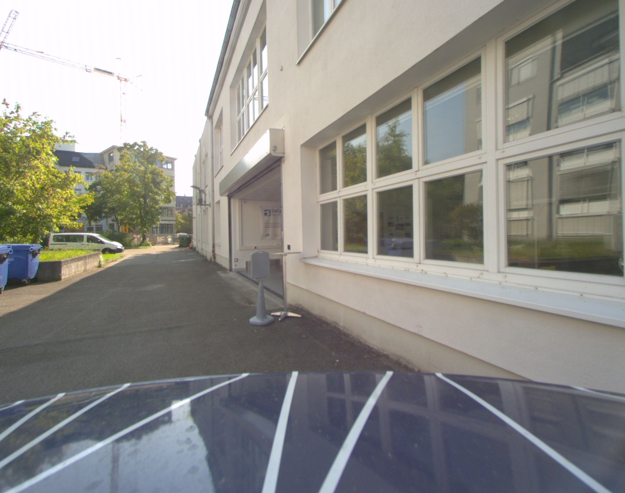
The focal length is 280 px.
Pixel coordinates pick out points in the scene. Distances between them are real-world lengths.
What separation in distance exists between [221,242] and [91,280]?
17.4ft

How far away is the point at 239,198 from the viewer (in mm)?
11287

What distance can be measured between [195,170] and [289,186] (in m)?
24.7

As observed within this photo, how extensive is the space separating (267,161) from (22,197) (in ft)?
43.9

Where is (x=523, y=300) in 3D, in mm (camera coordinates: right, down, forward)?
(1576, 405, 2238)

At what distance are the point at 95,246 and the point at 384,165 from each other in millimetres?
23990

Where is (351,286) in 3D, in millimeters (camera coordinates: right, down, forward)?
(466, 499, 3576)

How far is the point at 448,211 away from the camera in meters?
7.20

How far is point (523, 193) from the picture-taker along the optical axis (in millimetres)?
8175

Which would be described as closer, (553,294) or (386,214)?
(553,294)

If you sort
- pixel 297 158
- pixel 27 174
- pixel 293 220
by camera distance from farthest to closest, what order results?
pixel 27 174 → pixel 293 220 → pixel 297 158

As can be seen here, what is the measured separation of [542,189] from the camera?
7799mm

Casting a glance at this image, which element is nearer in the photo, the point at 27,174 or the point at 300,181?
the point at 300,181

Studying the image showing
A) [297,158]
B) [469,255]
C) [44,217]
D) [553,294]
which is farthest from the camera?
[44,217]

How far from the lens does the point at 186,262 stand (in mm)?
17065

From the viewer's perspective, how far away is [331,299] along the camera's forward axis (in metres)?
4.22

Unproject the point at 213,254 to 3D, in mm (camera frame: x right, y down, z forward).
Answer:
(-5639, 414, 15403)

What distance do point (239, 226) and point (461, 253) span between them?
26.6ft

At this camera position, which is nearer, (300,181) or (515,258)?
(515,258)

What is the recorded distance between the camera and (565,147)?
4.59 meters

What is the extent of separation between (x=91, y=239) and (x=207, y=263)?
524 inches

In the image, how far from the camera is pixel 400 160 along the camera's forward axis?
16.9ft

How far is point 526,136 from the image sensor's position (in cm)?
402
